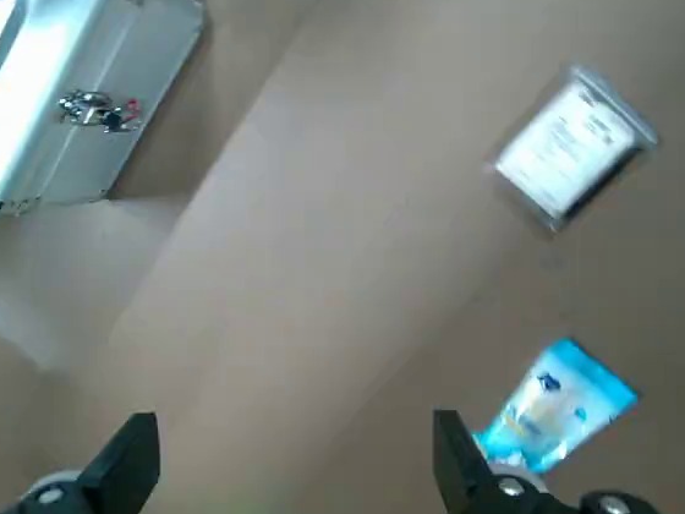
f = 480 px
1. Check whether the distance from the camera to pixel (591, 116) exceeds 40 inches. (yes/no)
No.
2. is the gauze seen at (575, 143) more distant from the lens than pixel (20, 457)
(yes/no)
No.
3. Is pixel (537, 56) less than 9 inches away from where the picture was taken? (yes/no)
No.
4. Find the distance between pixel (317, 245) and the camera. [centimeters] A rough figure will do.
50 centimeters.
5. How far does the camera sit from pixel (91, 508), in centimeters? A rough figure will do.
10 centimeters.
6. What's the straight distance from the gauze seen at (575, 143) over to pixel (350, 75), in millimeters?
214 millimeters.
